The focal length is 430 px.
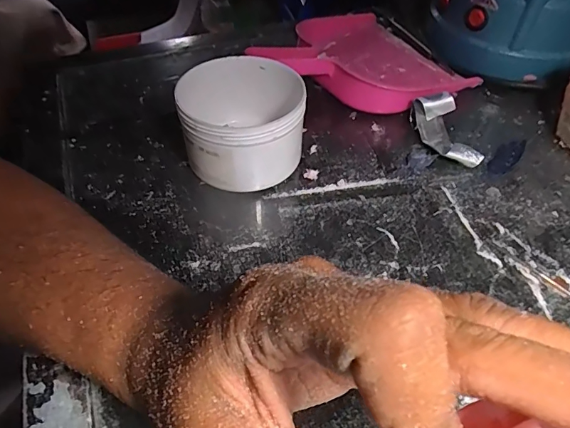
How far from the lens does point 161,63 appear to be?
0.444 meters

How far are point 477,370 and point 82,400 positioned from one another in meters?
0.205

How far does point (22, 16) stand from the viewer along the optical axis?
882 mm

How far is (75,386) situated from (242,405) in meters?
0.153

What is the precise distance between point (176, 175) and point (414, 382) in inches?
11.15

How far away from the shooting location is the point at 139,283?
18.7cm

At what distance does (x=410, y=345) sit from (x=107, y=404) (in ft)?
0.643

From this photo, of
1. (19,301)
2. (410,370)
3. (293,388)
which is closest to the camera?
(410,370)

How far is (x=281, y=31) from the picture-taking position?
0.492 m

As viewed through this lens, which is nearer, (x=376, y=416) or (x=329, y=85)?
(x=376, y=416)

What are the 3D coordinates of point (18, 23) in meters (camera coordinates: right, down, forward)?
(-0.564, -0.401, 0.911)

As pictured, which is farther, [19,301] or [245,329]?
[19,301]

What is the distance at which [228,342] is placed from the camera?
11.0 cm

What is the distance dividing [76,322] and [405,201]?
23.2cm

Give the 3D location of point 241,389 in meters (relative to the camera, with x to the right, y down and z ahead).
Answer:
(-0.012, 0.048, 0.116)

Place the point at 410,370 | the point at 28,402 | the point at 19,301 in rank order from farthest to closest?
1. the point at 28,402
2. the point at 19,301
3. the point at 410,370

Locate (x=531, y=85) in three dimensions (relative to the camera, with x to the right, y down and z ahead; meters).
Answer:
(0.230, -0.120, 0.408)

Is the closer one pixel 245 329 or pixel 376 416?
pixel 376 416

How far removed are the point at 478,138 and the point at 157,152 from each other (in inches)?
10.65

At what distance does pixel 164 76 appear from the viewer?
0.420 metres

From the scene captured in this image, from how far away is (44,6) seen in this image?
90.2 centimetres

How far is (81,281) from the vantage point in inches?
7.31

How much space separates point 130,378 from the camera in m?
0.156
